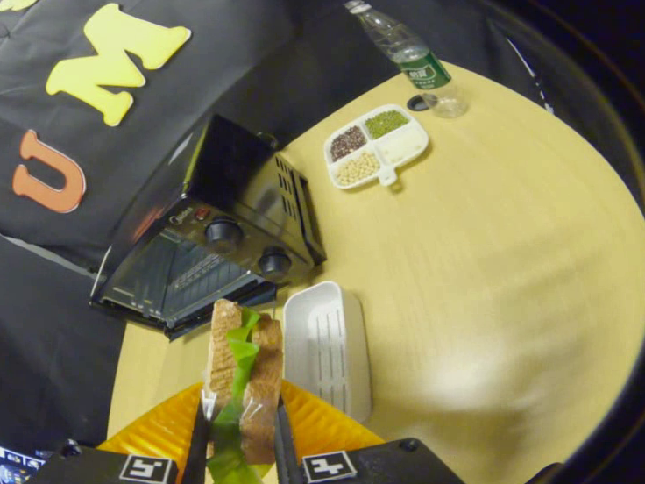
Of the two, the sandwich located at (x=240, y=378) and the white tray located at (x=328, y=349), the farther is the white tray.
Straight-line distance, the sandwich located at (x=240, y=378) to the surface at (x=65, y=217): 108.5 centimetres.
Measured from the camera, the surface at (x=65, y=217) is 70.4 centimetres away.
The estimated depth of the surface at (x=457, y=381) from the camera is 19.8 centimetres.
